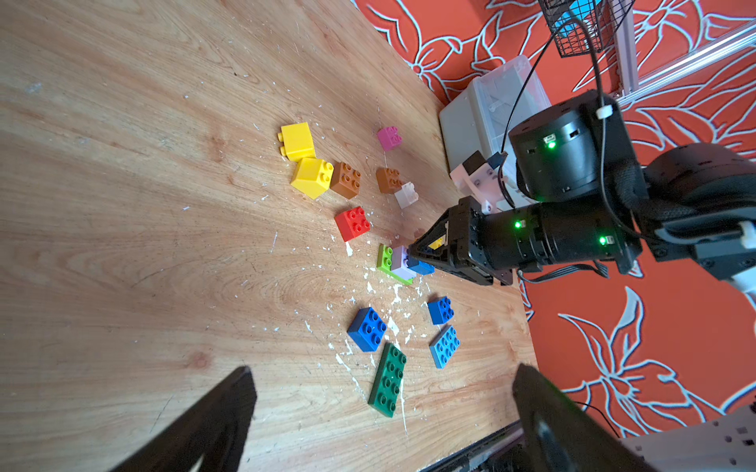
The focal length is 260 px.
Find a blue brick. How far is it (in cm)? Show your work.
Location: (366, 331)
Edge pixels: (353, 321), (382, 338)
Apparent span = sqrt((382 - 353)^2 + (338 - 321)^2) = 34 px
Real span ≈ 3.6 cm
Depth = focal length * real span / apparent span = 260 * 3.6 / 34 = 27.5 cm
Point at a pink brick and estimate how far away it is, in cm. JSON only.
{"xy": [390, 138], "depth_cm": 43.7}
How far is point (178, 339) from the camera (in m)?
0.185
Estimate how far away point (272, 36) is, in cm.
33.5
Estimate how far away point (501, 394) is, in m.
0.493
